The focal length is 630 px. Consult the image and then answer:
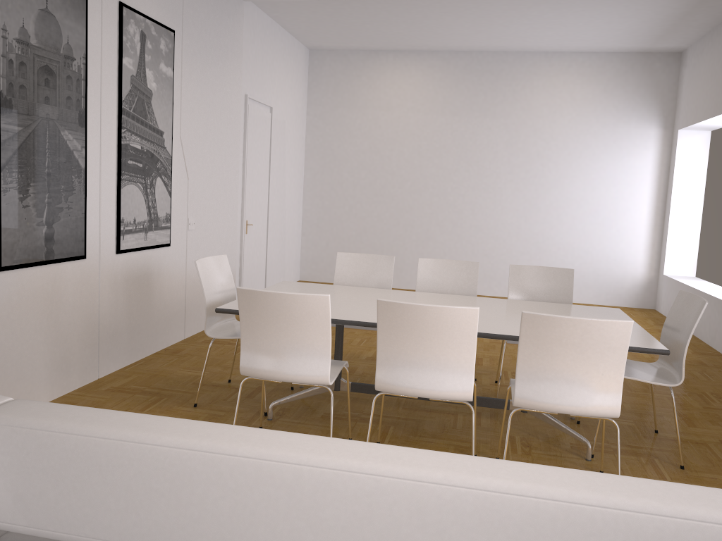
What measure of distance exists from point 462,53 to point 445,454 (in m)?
8.37

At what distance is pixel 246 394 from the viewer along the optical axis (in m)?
4.29

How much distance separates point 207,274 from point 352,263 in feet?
4.35

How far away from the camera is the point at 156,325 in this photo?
5201 mm

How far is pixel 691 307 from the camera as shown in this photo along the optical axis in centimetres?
362

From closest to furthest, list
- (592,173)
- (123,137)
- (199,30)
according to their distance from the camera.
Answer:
(123,137) < (199,30) < (592,173)

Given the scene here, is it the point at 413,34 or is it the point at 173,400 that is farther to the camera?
the point at 413,34

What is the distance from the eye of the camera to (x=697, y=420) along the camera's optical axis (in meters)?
4.24

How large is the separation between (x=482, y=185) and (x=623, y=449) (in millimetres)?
5818

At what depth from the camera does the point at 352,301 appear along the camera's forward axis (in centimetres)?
398

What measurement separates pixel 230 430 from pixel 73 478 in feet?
1.18

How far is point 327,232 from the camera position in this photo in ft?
31.4

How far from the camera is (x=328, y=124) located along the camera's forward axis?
371 inches

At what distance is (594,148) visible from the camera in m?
8.70

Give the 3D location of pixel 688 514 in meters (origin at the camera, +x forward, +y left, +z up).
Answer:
(1.18, -0.62, -0.48)

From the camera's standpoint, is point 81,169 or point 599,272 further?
point 599,272

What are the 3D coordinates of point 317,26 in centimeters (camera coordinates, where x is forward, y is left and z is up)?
(801, 56, 296)

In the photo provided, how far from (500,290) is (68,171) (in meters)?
6.57

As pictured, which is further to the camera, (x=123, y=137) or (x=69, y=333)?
(x=123, y=137)

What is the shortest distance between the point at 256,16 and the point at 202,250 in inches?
120

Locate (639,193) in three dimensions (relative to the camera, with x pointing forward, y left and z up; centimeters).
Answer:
(865, -386, 89)

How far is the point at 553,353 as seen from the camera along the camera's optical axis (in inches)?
111

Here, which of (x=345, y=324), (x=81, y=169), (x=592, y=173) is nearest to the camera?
(x=345, y=324)
